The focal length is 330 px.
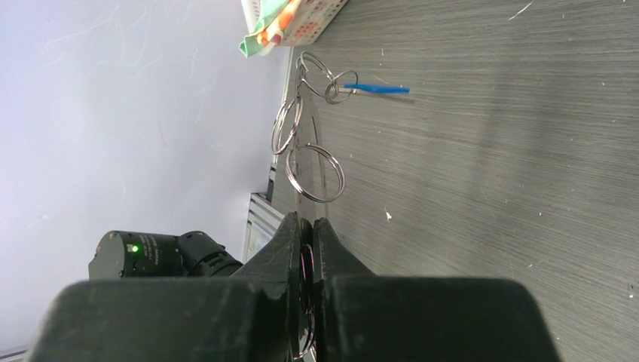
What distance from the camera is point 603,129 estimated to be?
29.4 cm

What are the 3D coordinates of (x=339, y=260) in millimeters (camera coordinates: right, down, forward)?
(7, 21, 93)

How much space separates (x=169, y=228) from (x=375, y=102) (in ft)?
1.71

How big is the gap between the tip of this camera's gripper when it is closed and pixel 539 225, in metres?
0.30

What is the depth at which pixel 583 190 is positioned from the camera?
0.31 metres

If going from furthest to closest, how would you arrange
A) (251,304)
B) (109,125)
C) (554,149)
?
1. (109,125)
2. (554,149)
3. (251,304)

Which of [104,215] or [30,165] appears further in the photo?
[104,215]

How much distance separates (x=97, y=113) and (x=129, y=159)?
9.8 cm

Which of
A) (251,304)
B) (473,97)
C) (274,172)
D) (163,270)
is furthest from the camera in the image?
(274,172)

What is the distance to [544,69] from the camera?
0.33 m

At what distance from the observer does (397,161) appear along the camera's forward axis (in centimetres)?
47.2

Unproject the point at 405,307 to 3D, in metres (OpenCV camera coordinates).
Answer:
(0.009, 0.012, 0.033)

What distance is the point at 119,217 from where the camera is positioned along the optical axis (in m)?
0.66

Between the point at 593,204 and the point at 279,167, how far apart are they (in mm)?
540

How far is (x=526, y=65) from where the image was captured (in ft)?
1.12

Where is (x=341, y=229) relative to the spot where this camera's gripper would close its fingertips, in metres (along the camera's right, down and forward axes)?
(0.049, 0.059, 0.416)

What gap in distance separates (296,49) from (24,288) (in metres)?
0.68

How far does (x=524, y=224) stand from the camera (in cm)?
34.5

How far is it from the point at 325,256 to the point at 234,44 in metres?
0.69

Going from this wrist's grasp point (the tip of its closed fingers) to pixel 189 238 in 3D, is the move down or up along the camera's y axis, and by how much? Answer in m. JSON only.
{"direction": "down", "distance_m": 0.037}

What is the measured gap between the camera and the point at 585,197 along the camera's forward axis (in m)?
0.30

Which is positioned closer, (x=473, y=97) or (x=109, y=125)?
(x=473, y=97)

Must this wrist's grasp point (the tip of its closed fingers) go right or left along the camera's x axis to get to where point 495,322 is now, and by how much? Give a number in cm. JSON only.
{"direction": "right", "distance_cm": 2.1}

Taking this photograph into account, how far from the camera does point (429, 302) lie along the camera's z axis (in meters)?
0.03

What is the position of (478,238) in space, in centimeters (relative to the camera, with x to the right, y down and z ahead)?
(19.3, 6.3, 38.3)

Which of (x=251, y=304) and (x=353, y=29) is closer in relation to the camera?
(x=251, y=304)

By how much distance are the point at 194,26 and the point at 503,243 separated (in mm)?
637
